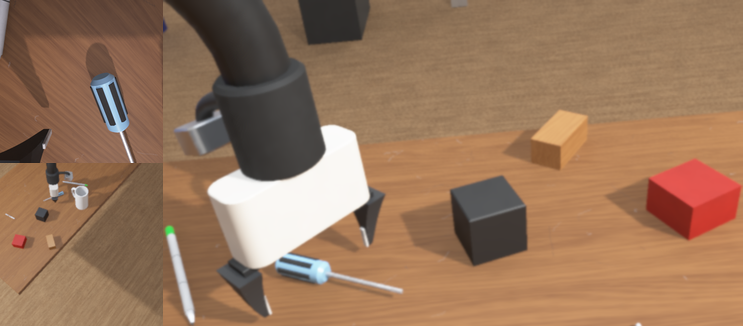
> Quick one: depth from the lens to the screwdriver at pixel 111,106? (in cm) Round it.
11 centimetres
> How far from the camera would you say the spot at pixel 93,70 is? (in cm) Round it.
12 centimetres
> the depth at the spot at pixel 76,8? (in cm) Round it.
11 centimetres
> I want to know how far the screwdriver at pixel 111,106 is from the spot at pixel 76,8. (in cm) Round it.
7 centimetres
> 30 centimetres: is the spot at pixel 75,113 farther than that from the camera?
No
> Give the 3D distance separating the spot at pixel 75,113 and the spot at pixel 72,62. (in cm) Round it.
5 centimetres
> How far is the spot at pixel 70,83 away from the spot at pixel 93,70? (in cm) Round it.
2 centimetres
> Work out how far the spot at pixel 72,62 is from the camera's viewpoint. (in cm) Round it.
12 centimetres
